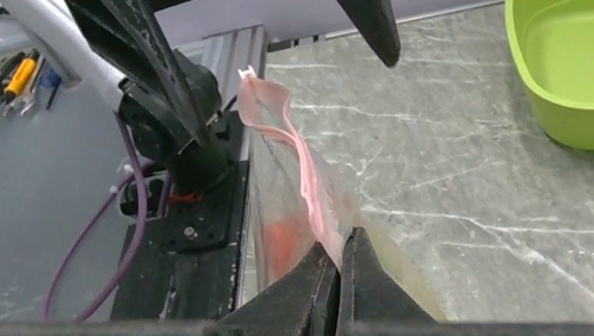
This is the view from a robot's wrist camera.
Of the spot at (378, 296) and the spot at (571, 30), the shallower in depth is the spot at (378, 296).
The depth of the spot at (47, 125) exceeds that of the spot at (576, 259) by 36 centimeters.
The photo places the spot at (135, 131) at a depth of 50 centimeters.
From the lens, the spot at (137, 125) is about 49 centimeters away.
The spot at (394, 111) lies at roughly 59 centimeters from the camera.
